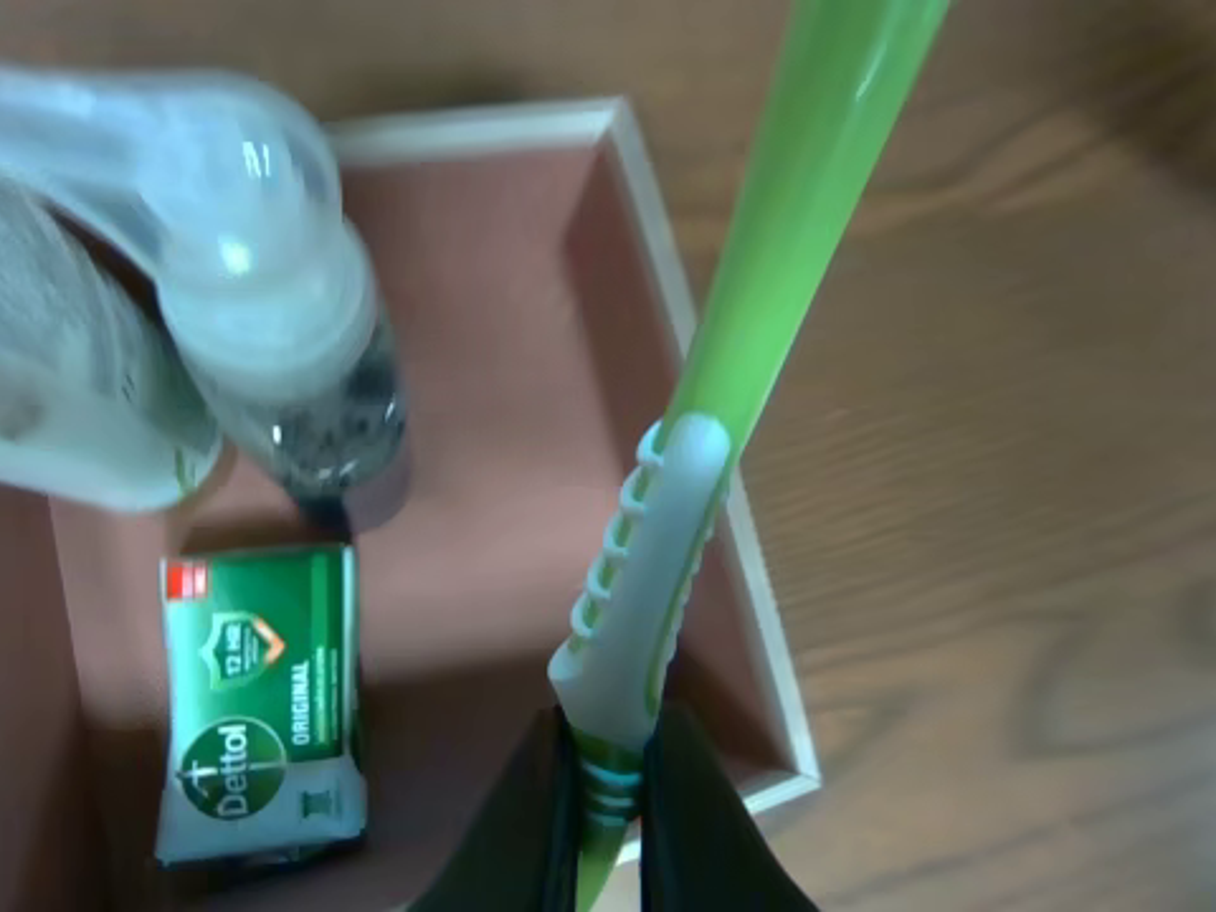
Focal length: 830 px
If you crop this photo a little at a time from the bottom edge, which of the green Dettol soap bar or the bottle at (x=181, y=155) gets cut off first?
The green Dettol soap bar.
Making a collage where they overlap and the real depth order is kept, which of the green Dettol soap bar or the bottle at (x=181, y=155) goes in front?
The bottle.
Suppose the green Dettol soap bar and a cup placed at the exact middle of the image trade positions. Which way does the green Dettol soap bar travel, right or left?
Right.
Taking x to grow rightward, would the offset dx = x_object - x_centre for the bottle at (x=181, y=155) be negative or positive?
Negative.
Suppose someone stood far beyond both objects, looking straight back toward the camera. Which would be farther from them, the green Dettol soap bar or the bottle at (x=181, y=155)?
The bottle.
